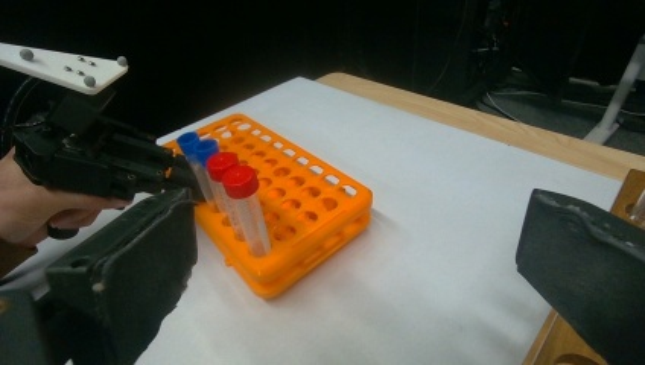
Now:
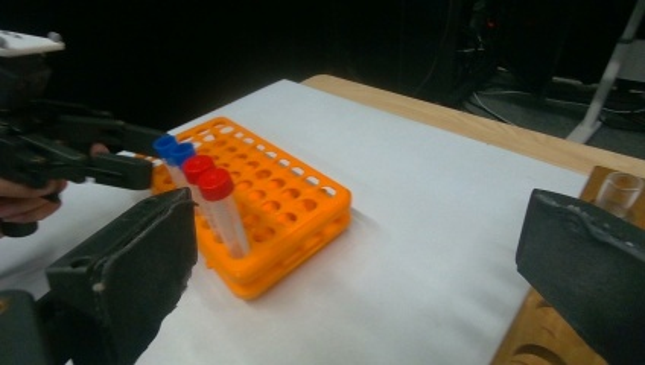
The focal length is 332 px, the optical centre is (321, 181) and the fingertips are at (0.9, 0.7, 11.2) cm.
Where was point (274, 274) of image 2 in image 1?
[294, 273]
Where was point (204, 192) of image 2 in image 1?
[229, 189]
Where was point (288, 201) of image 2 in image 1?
[308, 200]
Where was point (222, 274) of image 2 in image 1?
[243, 272]
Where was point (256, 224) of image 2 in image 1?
[276, 222]
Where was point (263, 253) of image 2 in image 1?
[284, 251]
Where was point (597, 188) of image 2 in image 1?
[635, 193]
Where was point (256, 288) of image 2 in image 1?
[276, 287]
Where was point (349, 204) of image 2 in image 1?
[369, 204]
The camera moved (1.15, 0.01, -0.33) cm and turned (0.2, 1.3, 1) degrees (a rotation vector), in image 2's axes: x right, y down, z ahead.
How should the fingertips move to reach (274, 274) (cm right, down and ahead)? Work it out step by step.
In image 1: (294, 273)
Lens distortion: small
With the camera's turn undone = (294, 273) rotated by (-0.2, -1.3, -1) degrees = (288, 275)
Disparity in x = 288 − 274 = 14 px
Pixels from centre = 288 − 321 = -33 px
Depth = (focal length × move right − pixels from centre × move ahead) / disparity = (332 × 1.15 − (-33) × (-0.33)) / 14 = (381.8 − 10.89) / 14 = 370.91 / 14 = 26.5 cm
Right of the camera = (x − centre x) × depth / focal length = (274 − 321) × 26.5 / 332 = -3.8 cm
Down from the camera = (y − centre y) × depth / focal length = (274 − 181) × 26.5 / 332 = 7.4 cm
From the fingertips = (right, down, depth) − fingertips = (-3.8, 7.4, 26.5) − (0.9, 0.7, 11.2) = (-4.7, 6.7, 15.3) cm
Would closing now pinch that exact spot? no
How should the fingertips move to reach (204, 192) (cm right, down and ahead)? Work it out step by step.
In image 1: (229, 189)
Lens distortion: small
With the camera's turn undone = (229, 189) rotated by (-0.2, -1.3, -1) degrees = (221, 192)
Disparity in x = 221 − 204 = 17 px
Pixels from centre = 221 − 321 = -100 px
Depth = (focal length × move right − pixels from centre × move ahead) / disparity = (332 × 1.15 − (-100) × (-0.33)) / 17 = (381.8 − 33) / 17 = 348.8 / 17 = 20.5 cm
Right of the camera = (x − centre x) × depth / focal length = (204 − 321) × 20.5 / 332 = -7.2 cm
Down from the camera = (y − centre y) × depth / focal length = (192 − 181) × 20.5 / 332 = 0.7 cm
From the fingertips = (right, down, depth) − fingertips = (-7.2, 0.7, 20.5) − (0.9, 0.7, 11.2) = (-8.1, 0.0, 9.3) cm
Would closing now pinch that exact spot? no
